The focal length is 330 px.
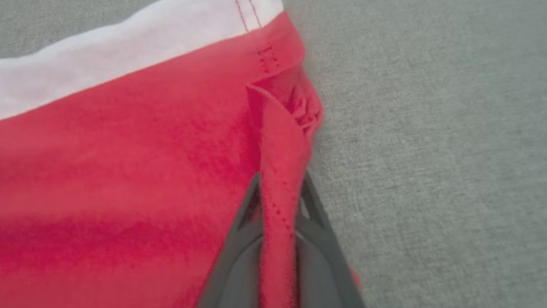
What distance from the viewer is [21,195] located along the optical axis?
111 millimetres

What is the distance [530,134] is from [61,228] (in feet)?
0.50

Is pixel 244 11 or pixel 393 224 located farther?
pixel 244 11

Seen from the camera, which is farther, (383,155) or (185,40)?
(185,40)

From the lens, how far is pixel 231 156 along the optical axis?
10.9 centimetres

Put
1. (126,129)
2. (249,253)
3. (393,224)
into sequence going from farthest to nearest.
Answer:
1. (126,129)
2. (393,224)
3. (249,253)

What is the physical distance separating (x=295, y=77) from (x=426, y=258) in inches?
2.88

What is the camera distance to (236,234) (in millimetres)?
77

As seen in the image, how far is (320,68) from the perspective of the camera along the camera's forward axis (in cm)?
12.9

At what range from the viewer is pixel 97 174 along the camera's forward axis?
11.3 centimetres

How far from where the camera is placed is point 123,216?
10.4 cm

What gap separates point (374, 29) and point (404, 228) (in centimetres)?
8.4

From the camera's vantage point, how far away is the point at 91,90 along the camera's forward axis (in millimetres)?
129

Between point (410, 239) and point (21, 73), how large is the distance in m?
0.16

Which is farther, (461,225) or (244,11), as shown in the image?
(244,11)

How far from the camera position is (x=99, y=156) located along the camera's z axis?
116 mm

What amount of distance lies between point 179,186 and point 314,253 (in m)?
0.05

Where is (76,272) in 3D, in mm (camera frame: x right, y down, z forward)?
(-60, 36, 101)

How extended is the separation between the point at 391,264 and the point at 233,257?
0.05 meters

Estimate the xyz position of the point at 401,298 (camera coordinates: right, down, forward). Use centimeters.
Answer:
(3.4, 3.8, 8.7)

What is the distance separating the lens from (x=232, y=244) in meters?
0.07

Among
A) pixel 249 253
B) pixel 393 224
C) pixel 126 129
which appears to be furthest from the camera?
pixel 126 129

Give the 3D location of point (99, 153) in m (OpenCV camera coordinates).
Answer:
(-0.062, 0.000, 0.117)
